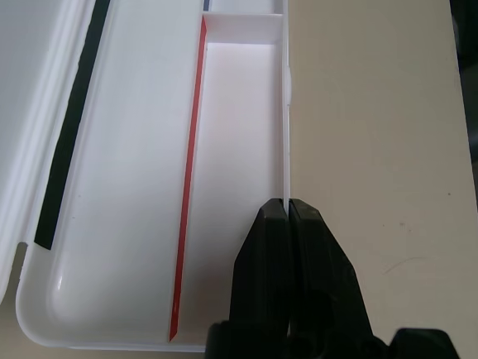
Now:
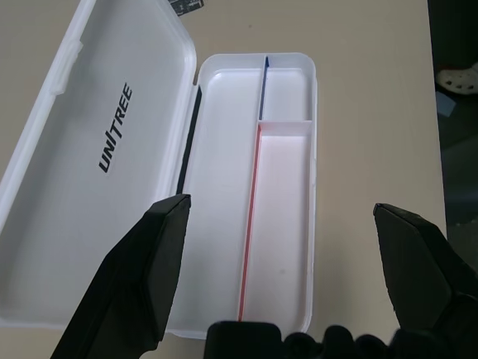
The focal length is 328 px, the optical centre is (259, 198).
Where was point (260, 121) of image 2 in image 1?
[206, 13]
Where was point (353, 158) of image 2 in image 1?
[343, 69]
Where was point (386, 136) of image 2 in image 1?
[388, 39]
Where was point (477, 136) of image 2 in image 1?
[470, 72]
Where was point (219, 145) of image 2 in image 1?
[144, 51]
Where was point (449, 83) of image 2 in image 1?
hidden
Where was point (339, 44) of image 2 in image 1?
out of view
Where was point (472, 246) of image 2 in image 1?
hidden
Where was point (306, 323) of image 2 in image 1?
hidden
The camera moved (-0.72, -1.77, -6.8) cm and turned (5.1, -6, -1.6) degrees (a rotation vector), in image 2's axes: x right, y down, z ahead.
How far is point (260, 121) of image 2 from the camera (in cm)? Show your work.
Same point in image 1: (206, 13)
Lens distortion: small
With the camera's turn undone = (206, 13) rotated by (-5.1, 6, 1.6) degrees = (247, 51)
Parallax in y = 51 − 121 = -70 px
Pixels from centre = 51 − 198 = -147 px
Depth = (focal length × move down − pixels from centre × move ahead) ÷ parallax = (328 × (-1.77) − (-147) × (-6.8)) ÷ (-70) = (-580.56 − 999.6) ÷ (-70) = -1580.16 ÷ (-70) = 22.6 cm
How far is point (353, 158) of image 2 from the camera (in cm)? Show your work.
Same point in image 1: (343, 69)
Lens distortion: small
With the camera's turn undone = (343, 69) rotated by (-5.1, 6, 1.6) degrees = (381, 101)
Parallax in y = 101 − 158 = -57 px
Pixels from centre = 101 − 198 = -97 px
Depth = (focal length × move down − pixels from centre × move ahead) ÷ parallax = (328 × (-1.77) − (-97) × (-6.8)) ÷ (-57) = (-580.56 − 659.6) ÷ (-57) = -1240.16 ÷ (-57) = 21.8 cm
